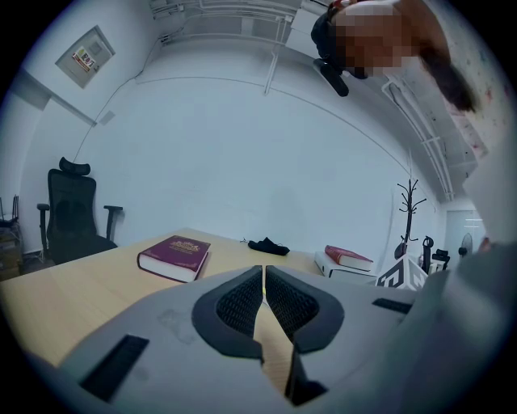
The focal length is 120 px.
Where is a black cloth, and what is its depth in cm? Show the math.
Position in the image: (266, 246)
Edges: (249, 241), (289, 250)
Size in pixels = √((289 - 249)² + (250 - 241)²) = 41 px
Real size ≈ 26.0 cm
Distance = focal length × real size / size in pixels = 120 × 26.0 / 41 = 76.1 cm
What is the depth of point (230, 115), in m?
0.817
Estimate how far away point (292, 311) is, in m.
0.067
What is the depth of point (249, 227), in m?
0.819
